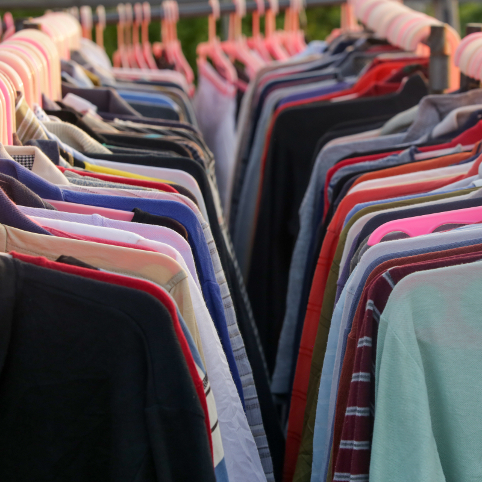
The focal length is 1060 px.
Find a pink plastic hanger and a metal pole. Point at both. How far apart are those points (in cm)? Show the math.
Pink plastic hanger: at (442, 220), depth ≈ 127.4 cm
Metal pole: at (438, 61), depth ≈ 180.3 cm
Difference across the image ≈ 29.1 cm
Depth difference = 180.3 - 127.4 = 52.9 cm
Distance = sqrt(difference across the image^2 + depth difference^2) = sqrt(29.1^2 + 52.9^2) = 60.4 cm
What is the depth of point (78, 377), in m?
1.103
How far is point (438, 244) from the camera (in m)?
1.193
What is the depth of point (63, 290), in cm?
107.8
